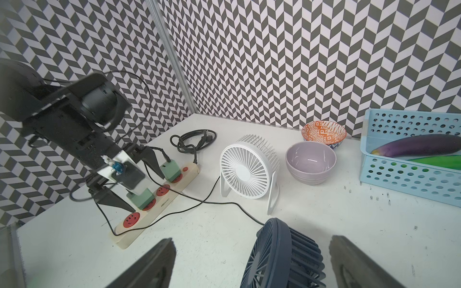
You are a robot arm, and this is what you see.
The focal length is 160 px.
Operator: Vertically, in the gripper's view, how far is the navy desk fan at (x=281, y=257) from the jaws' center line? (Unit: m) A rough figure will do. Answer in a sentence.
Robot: In the tool frame, the up-or-down offset from the tool line to the navy desk fan at (x=281, y=257) is 0.08 metres down.
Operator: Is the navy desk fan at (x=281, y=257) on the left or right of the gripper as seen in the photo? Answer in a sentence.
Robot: In this image, the navy desk fan at (x=281, y=257) sits on the gripper's right.
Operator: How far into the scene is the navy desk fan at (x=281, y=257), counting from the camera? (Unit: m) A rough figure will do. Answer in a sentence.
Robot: The camera's distance to the navy desk fan at (x=281, y=257) comes out to 0.16 metres.
